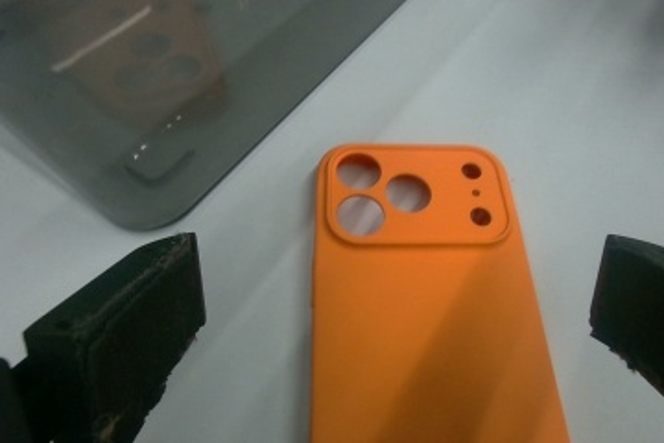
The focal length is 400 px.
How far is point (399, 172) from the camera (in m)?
0.15
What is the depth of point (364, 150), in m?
0.16
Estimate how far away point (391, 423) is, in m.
0.12
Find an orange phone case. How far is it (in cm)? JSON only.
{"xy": [434, 373], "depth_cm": 12.2}
